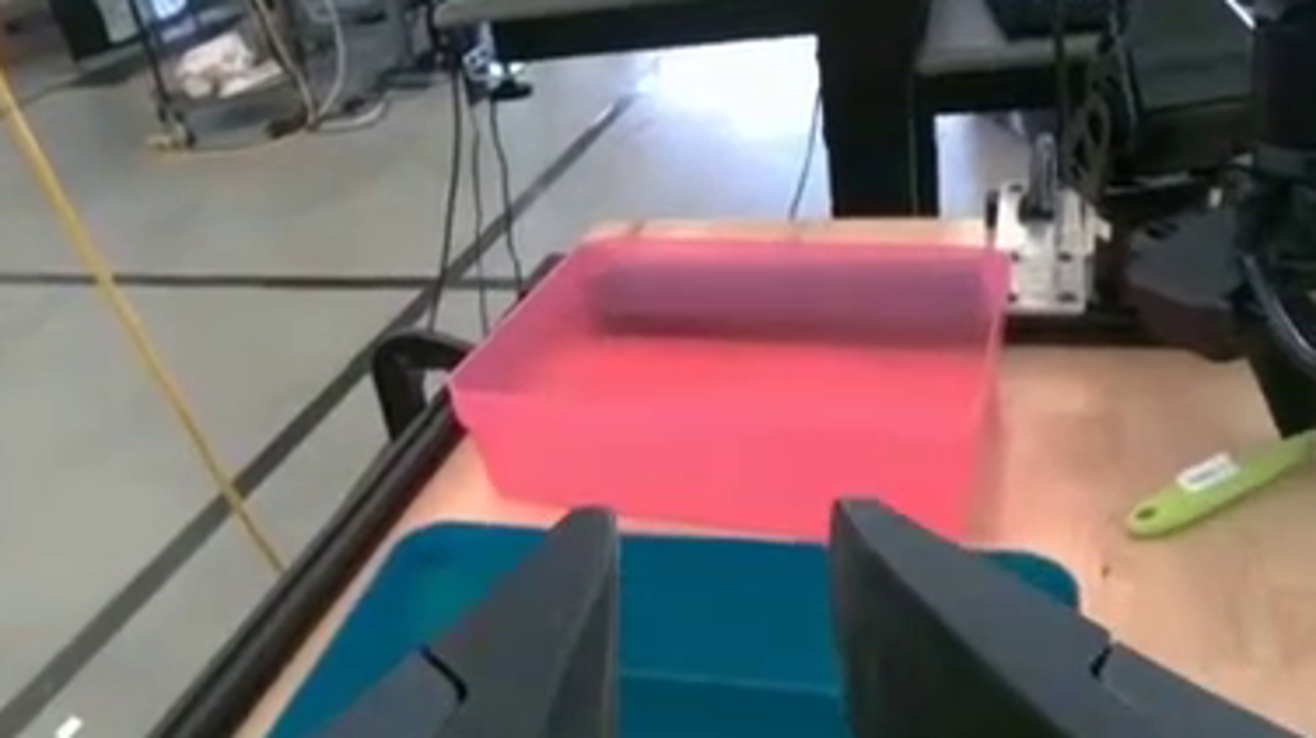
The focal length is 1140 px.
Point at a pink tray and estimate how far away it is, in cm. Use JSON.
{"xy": [726, 382], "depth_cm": 63.9}
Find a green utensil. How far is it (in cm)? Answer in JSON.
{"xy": [1223, 477], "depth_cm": 49.9}
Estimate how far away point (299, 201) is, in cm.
385.0
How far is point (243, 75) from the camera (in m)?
4.98
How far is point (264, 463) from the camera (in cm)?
236.1
